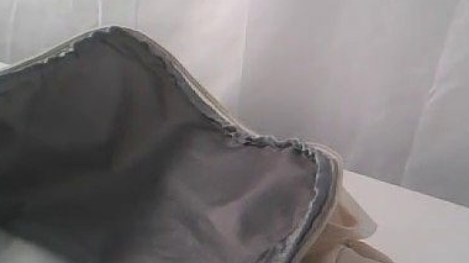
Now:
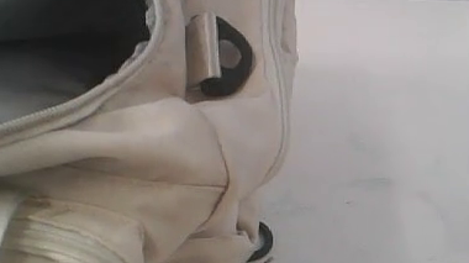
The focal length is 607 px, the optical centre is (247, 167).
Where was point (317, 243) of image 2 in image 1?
out of view
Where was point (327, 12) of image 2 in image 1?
[445, 228]
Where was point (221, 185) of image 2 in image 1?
out of view
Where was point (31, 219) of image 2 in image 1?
out of view
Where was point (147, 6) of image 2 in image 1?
out of view
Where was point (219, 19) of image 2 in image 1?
out of view
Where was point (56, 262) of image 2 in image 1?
out of view
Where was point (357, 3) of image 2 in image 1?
out of view
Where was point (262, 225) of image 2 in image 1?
out of view
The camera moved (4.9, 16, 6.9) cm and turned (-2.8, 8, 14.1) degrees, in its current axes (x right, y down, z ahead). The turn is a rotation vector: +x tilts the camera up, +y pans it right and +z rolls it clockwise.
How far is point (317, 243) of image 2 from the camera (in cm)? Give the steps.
Same point in image 1: out of view, so can't triangulate
Depth by eye: about 36.8 cm
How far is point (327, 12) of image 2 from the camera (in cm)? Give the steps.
Same point in image 1: (445, 228)
Lens distortion: small
Corrected for the turn = (445, 228) rotated by (2.8, -8, -14.1) degrees = (360, 159)
Disparity in y = 159 - 12 = 147 px
Pixels from centre = 159 - 167 = -8 px
Depth = (focal length * move down - pixels from centre * move ahead) / disparity = (607 * 16 - (-8) * 6.9) / 147 = (9712 - (-55.2)) / 147 = 9767.2 / 147 = 66.4 cm
